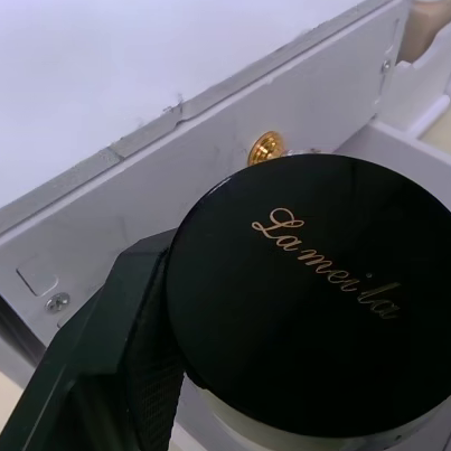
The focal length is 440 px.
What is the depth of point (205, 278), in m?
0.070
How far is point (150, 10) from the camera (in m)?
0.131
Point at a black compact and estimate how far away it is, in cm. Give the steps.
Pixel: (318, 294)
Edges: (304, 154), (304, 439)
Apparent size = 439 - 154 = 285 px
True size ≈ 4.8 cm
Distance = focal length · true size / apparent size = 440 · 4.8 / 285 = 7.4 cm
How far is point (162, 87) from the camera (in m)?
0.103
